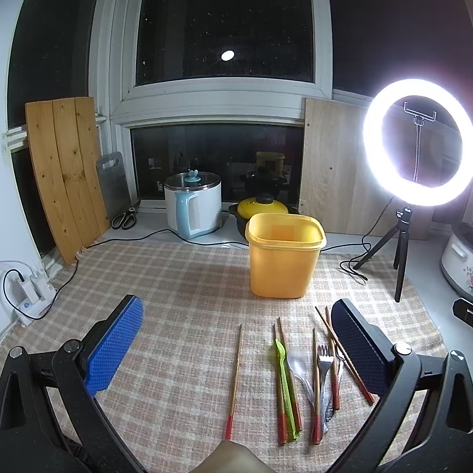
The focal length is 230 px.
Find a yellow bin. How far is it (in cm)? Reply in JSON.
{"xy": [286, 243], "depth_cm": 36.9}
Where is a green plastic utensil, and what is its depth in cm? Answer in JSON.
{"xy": [290, 423], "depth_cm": 22.1}
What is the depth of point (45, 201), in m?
0.409
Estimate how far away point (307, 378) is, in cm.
28.8
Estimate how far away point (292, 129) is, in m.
0.670
